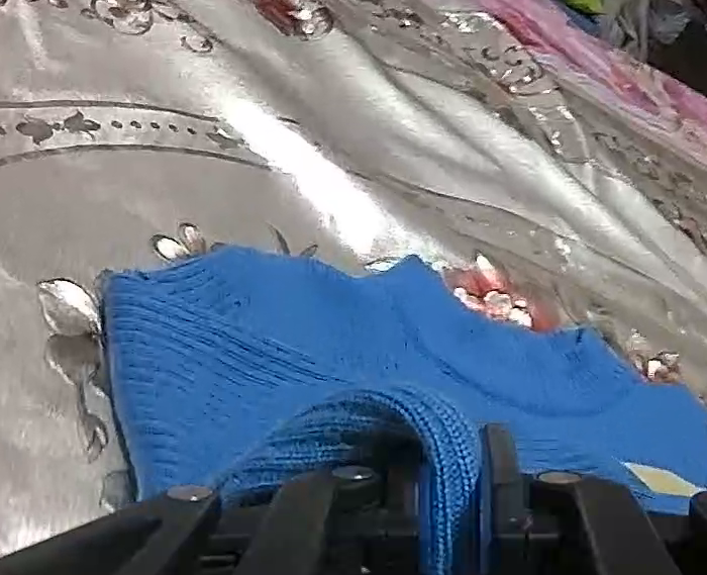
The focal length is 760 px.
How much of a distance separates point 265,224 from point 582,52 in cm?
73.5

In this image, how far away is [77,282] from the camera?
10.56 inches

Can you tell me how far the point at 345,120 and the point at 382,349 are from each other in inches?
7.85

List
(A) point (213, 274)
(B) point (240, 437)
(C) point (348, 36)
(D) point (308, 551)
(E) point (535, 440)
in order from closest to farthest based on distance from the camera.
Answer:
(D) point (308, 551) < (B) point (240, 437) < (A) point (213, 274) < (E) point (535, 440) < (C) point (348, 36)

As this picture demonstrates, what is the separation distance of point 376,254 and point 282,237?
0.055 metres

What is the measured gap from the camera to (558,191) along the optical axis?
53.8 centimetres

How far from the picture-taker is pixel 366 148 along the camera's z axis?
45.9 cm

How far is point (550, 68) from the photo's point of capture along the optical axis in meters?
0.797

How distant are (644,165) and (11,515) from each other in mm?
702

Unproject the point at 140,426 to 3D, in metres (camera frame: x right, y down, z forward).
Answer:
(-0.067, 0.043, 0.225)

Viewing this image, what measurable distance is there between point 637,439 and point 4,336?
1.020ft

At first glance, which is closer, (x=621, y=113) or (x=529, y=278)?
(x=529, y=278)

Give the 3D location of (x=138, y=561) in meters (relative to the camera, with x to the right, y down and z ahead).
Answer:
(-0.025, 0.031, 0.081)

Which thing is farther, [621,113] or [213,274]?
[621,113]

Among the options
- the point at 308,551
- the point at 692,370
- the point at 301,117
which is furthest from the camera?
the point at 692,370

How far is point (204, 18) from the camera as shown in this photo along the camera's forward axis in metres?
0.452

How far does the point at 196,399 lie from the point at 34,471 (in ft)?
0.194

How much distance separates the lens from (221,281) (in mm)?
296

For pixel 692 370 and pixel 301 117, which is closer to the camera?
pixel 301 117

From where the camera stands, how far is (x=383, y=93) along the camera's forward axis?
515mm

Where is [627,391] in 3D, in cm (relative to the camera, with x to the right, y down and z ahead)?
(15.2, 5.9, 39.8)

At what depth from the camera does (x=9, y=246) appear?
25.9cm

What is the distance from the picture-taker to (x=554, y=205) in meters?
0.527
